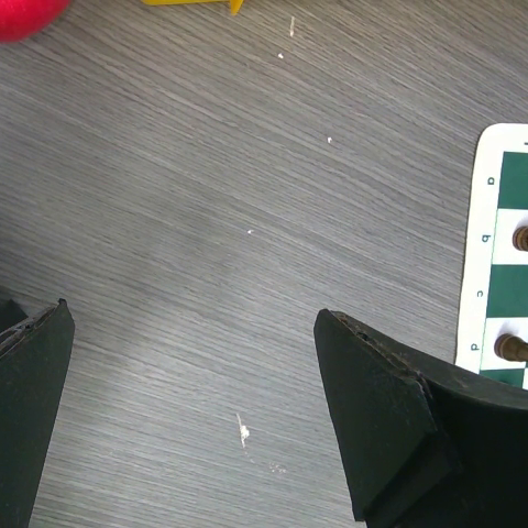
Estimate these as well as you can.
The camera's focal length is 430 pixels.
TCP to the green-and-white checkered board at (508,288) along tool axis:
9 centimetres
